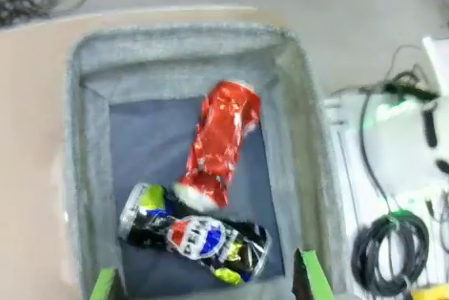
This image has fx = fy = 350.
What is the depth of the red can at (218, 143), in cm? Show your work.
Physical size ≈ 12.8 cm
Edge pixels: (193, 207), (242, 82)
Size in pixels = √((242 − 193)² + (207 − 82)²) = 134 px
Depth = focal length × physical size ÷ size in pixels = 350 × 12.8 ÷ 134 = 33.4 cm
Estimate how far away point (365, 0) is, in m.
1.49
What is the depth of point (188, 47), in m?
0.32
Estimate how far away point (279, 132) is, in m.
0.37
